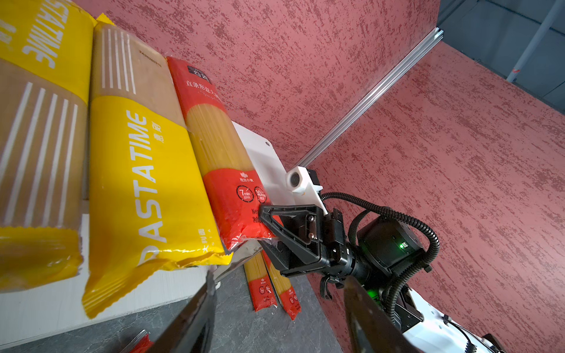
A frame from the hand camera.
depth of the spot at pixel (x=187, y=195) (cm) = 16.3
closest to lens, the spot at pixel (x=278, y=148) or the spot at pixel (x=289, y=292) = spot at pixel (x=289, y=292)
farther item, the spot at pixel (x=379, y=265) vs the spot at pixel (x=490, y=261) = spot at pixel (x=490, y=261)
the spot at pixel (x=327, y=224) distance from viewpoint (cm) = 24.6
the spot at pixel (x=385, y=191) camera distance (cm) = 77.9
